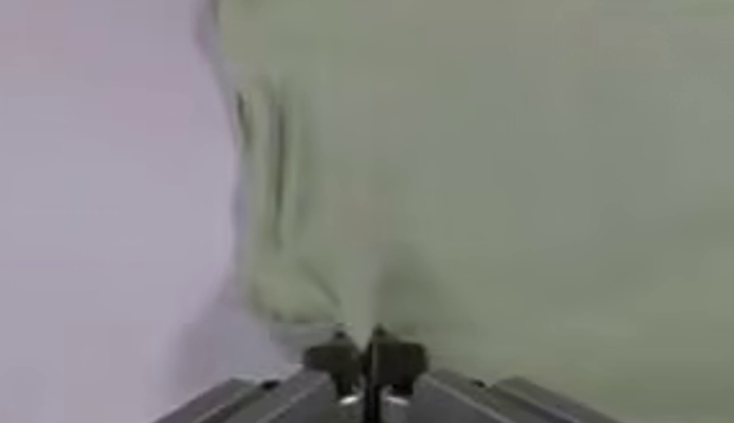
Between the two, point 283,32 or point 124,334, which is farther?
point 283,32

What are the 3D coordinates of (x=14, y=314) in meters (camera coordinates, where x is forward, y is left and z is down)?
(0.325, 0.138, 0.040)

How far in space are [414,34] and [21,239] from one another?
0.26 meters

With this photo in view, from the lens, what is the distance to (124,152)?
41.0 cm

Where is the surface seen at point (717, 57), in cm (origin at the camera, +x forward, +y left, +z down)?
(50.6, -20.7, -9.2)

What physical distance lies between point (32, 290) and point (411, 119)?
206 mm

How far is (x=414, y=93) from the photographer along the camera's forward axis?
0.46 m

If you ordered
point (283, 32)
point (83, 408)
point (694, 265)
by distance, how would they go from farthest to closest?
point (283, 32) > point (694, 265) > point (83, 408)

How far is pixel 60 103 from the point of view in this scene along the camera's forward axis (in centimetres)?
44.2

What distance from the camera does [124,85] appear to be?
1.506 feet

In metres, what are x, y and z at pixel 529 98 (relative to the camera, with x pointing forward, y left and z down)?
(0.460, -0.087, -0.062)

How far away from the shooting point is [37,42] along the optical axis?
49.0 cm

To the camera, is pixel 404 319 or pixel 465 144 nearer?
pixel 404 319

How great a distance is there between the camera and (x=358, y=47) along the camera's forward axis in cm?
49.3

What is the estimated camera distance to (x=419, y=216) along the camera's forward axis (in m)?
0.38

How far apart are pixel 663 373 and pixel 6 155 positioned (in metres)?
0.31

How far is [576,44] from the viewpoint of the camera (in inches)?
20.03

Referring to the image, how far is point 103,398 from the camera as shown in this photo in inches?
11.63

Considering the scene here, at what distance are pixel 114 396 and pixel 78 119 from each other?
0.18 meters

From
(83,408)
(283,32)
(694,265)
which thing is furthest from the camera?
(283,32)

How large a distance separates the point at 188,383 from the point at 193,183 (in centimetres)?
11.9

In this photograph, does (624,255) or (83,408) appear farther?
(624,255)
